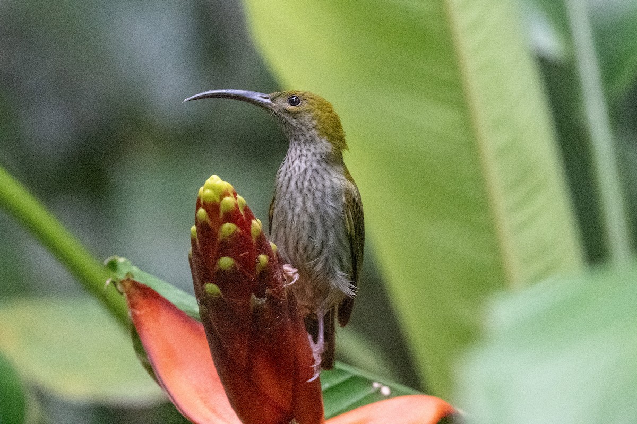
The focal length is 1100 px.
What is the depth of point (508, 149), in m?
0.535
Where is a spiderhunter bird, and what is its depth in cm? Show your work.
Pixel: (314, 212)
Edges: (291, 92), (332, 365)
Span in pixels = sqrt((332 - 291)^2 + (365 - 92)^2) = 276 px
True span: about 11.2 cm
Depth = focal length * true span / span in pixels = 1100 * 11.2 / 276 = 44.6 cm
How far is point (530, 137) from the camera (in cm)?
53.4
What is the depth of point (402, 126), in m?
0.536
